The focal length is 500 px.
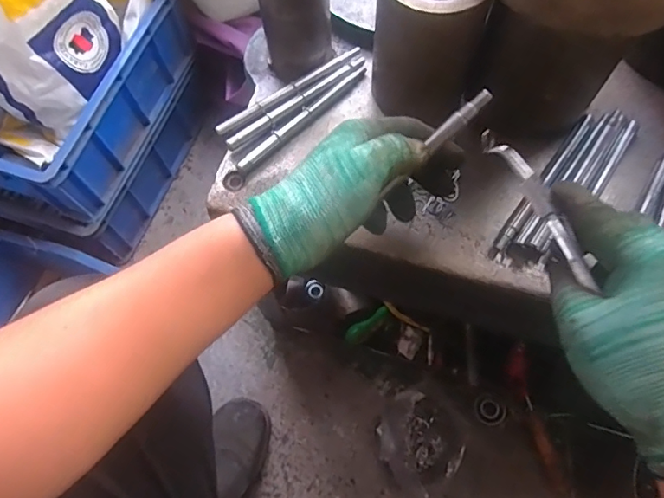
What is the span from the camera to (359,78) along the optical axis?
490 mm

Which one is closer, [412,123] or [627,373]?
[627,373]

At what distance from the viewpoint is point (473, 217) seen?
43.5cm

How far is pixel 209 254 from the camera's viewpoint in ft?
1.00

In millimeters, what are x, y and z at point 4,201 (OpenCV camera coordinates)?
(-539, -79, 811)

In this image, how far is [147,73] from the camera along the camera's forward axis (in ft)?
2.63

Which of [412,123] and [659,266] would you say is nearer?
[659,266]

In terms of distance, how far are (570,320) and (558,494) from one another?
1.896ft

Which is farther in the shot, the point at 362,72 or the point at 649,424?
the point at 362,72

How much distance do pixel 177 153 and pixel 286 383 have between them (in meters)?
0.47

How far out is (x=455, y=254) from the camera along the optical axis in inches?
16.76

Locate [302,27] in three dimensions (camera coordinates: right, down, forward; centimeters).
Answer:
(-2.7, -20.2, 44.5)

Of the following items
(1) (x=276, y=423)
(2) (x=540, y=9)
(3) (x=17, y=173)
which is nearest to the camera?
(2) (x=540, y=9)

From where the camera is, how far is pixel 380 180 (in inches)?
12.09

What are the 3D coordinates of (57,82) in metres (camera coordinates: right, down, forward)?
(-0.403, -0.244, 0.714)

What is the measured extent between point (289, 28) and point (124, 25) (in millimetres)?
446

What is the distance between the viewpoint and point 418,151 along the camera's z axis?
0.32m

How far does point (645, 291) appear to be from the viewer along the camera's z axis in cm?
26.7

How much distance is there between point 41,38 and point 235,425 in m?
0.61

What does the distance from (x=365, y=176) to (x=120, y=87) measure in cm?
57.9

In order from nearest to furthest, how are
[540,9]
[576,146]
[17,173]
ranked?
1. [540,9]
2. [576,146]
3. [17,173]

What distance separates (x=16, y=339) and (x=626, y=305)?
0.35m

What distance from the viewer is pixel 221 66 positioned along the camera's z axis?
0.90m
